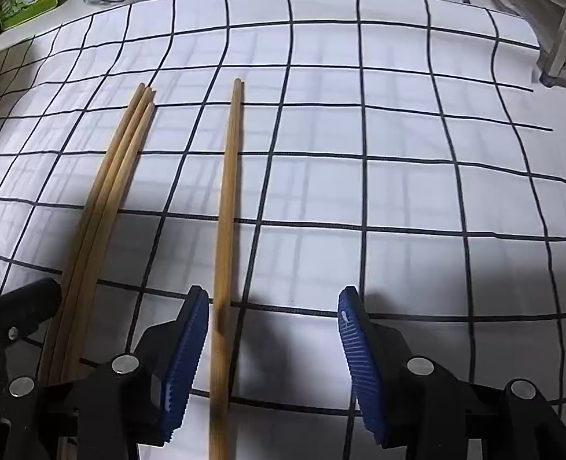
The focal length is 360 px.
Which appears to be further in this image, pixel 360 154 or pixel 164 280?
pixel 360 154

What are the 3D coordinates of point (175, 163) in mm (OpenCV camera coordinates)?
(-57, -35, 182)

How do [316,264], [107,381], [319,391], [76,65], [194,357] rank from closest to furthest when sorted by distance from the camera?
1. [107,381]
2. [194,357]
3. [319,391]
4. [316,264]
5. [76,65]

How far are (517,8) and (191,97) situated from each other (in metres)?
0.287

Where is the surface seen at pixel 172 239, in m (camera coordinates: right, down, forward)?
(-0.051, 0.005, 0.160)

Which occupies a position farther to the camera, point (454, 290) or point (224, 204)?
point (224, 204)

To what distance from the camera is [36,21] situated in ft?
1.139

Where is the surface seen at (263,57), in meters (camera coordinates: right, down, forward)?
(-0.013, -0.117, 0.221)

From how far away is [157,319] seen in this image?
143 millimetres

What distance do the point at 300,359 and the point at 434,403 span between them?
7.2 centimetres

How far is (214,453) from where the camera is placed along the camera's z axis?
11.3cm

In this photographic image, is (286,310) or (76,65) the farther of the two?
(76,65)

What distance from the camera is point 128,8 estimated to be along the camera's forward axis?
0.241 m

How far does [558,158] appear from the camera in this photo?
162 mm

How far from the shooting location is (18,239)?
16.8 centimetres

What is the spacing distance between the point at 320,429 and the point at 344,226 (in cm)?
8.6

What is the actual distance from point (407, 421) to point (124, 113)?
226 millimetres

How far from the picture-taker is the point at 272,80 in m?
0.208

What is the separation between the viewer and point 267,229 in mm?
159

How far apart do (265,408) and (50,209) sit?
160mm

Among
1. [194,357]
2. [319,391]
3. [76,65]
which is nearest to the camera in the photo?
[194,357]

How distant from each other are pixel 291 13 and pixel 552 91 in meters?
0.200

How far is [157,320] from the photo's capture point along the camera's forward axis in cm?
14.2
